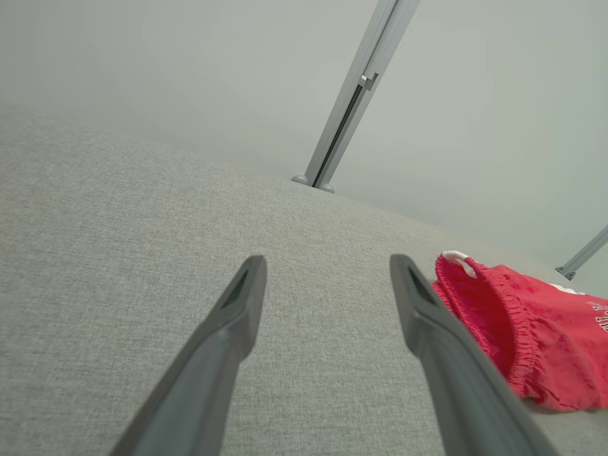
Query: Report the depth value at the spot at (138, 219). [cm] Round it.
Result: 23 cm
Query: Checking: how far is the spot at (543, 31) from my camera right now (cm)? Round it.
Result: 60 cm
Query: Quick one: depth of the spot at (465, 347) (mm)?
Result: 65 mm
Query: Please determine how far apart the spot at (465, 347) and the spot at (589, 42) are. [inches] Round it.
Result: 36 in
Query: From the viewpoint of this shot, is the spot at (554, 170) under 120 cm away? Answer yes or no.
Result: yes
